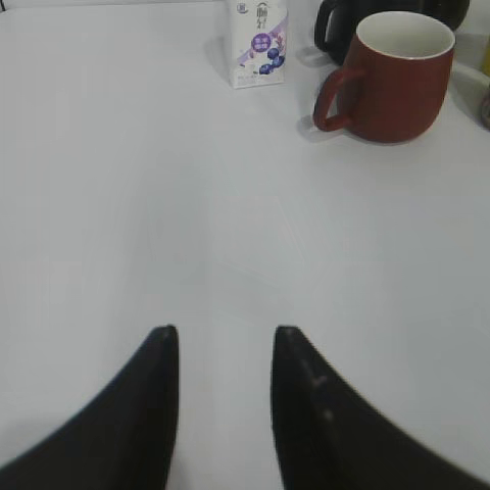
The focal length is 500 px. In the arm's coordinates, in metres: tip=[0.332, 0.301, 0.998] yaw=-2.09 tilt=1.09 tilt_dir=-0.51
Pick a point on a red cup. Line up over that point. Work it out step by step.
Red cup: at (398, 77)
Spot straight below the gripper: below the picture
Gap right in the picture: about 0.139 m
Gap up in the picture: about 0.295 m
Picture right, in the arm's axes = (cos(yaw), sin(yaw)) = (cos(-2.09), sin(-2.09)) = (-0.496, -0.868)
Picture up, in the arm's axes = (-sin(yaw), cos(yaw)) = (0.868, -0.496)
Move = gap right * picture right + gap up * picture up = 0.139 * (-0.496, -0.868) + 0.295 * (0.868, -0.496) = (0.187, -0.267) m
Target = tip + move = (0.332, 0.301) + (0.187, -0.267) = (0.519, 0.034) m
Length of the move = sqrt(0.187^2 + (-0.267)^2) = 0.326 m
Already lined up (within 0.02 m)? 0.326 >= 0.02, so no
